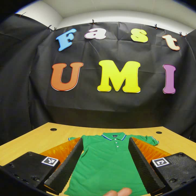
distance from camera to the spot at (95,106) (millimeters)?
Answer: About 695 mm.
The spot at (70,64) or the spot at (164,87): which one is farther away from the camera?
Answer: The spot at (70,64).
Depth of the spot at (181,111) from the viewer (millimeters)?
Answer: About 516 mm.
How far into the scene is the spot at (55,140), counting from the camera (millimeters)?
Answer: About 451 mm.
